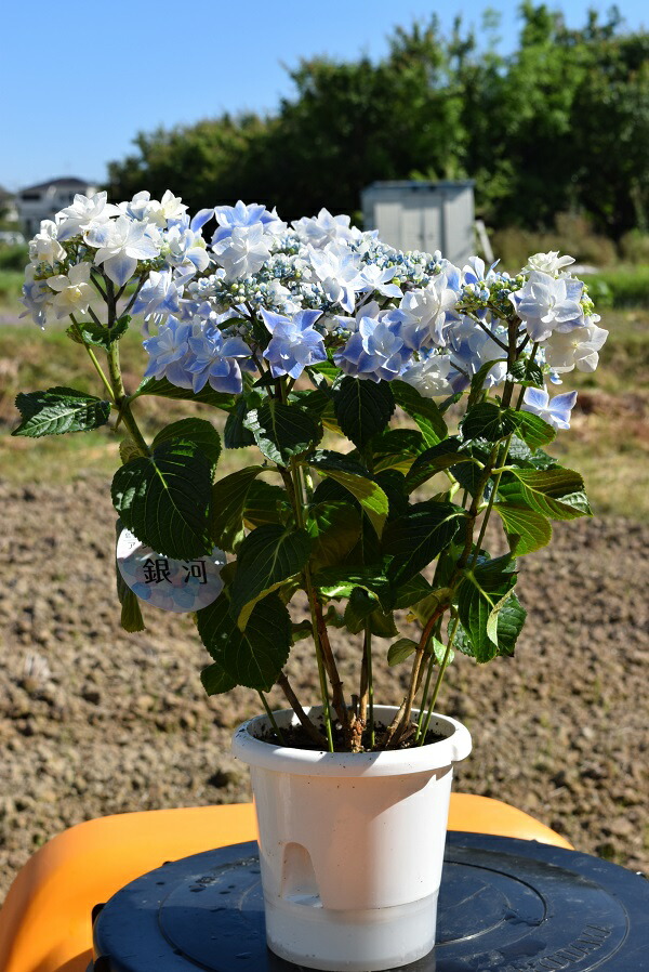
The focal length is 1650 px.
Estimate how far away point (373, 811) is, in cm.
108.5
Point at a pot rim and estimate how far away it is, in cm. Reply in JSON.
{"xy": [351, 760], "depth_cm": 107.0}
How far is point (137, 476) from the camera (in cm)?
106.5
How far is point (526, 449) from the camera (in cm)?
110.4
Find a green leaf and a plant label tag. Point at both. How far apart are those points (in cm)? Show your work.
Green leaf: pixel (167, 499), depth: about 105.0 cm
Plant label tag: pixel (169, 576), depth: about 111.8 cm
Offset across the image: about 5.3 cm
Depth offset = 111.8 - 105.0 = 6.8 cm
Straight-line distance = sqrt(offset across the image^2 + depth offset^2) = sqrt(5.3^2 + 6.8^2) = 8.6 cm
